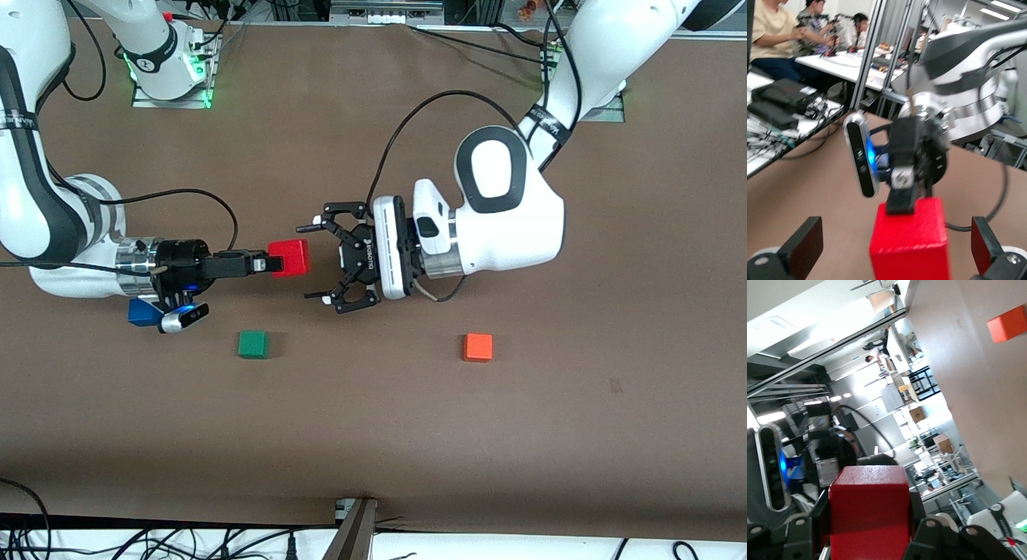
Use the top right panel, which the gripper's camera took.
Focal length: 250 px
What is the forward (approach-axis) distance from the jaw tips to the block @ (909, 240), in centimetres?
8.3

